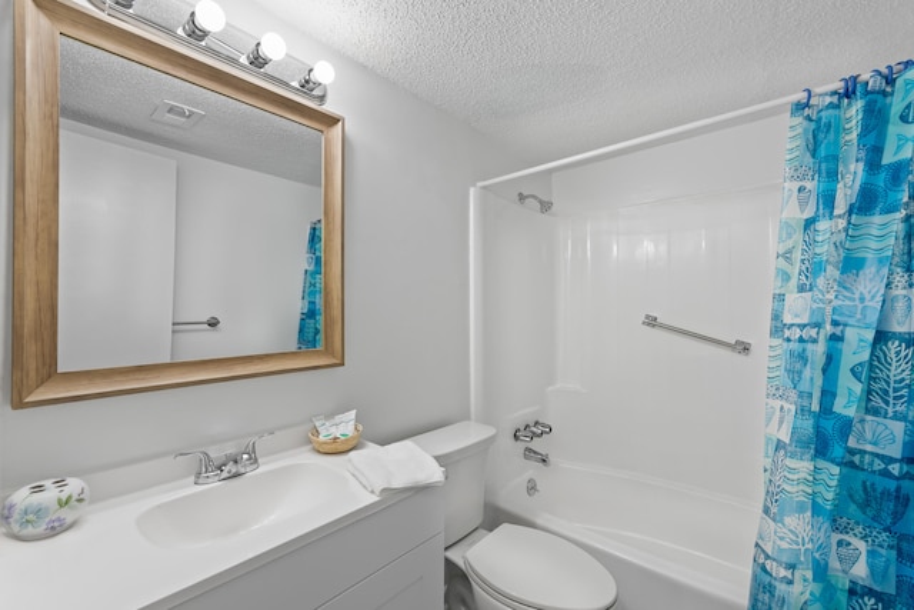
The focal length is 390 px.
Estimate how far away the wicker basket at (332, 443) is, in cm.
124.6
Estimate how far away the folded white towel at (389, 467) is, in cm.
109.6
